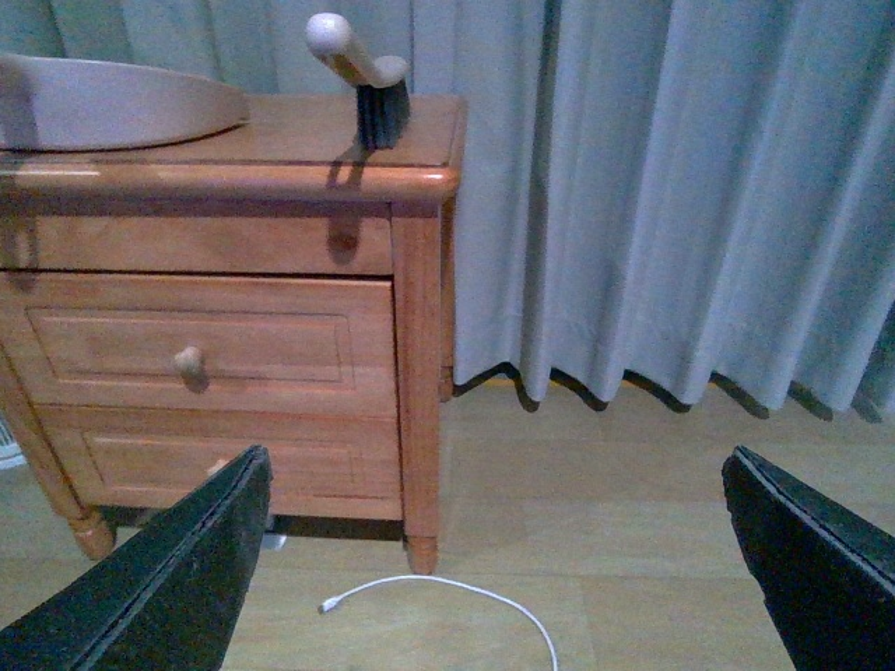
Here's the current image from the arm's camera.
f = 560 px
Query: Align with the brush near column 367, row 77: left or right?
Result: Left.
Query: Depth estimate for the brush near column 367, row 77, please. [millimetres] No need to be exact.
Result: Roughly 409 millimetres.
Query: Which way in the onboard image, up or down, gets the tool pointing at the brush near column 367, row 77?
Result: Up.
